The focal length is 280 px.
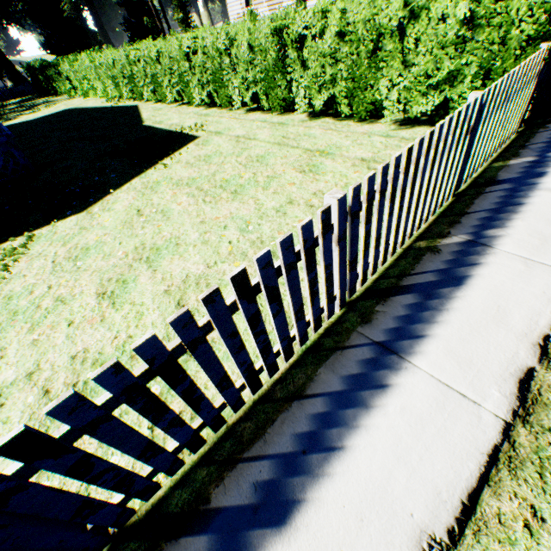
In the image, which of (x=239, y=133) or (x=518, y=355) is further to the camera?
(x=239, y=133)

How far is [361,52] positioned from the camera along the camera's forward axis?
5.75 meters

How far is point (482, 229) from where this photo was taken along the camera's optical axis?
10.5ft

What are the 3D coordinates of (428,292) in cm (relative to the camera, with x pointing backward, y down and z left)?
(-271, 16, -150)

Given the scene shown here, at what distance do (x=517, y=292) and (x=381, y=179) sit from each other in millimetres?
1678

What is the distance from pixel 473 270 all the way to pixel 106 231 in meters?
5.58

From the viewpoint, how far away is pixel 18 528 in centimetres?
128

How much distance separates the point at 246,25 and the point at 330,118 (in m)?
3.46

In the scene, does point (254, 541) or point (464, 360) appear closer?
point (254, 541)

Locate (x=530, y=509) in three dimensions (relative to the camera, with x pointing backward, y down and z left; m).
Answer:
(-1.53, 1.30, -1.42)

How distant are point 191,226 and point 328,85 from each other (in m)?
4.98

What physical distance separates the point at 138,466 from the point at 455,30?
7.21 meters

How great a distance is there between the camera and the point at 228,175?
587 centimetres

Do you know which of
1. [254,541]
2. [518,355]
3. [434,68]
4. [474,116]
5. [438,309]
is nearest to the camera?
[254,541]

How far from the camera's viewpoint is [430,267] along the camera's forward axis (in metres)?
2.93

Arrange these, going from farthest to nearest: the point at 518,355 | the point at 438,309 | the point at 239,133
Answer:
the point at 239,133, the point at 438,309, the point at 518,355

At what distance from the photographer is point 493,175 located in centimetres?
396

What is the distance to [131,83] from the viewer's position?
47.8 feet

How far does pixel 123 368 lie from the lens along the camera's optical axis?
130 centimetres

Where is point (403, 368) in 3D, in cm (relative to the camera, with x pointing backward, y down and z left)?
(-222, 75, -103)

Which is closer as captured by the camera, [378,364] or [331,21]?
[378,364]

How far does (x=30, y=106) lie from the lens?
957 inches

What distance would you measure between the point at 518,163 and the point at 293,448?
501 cm
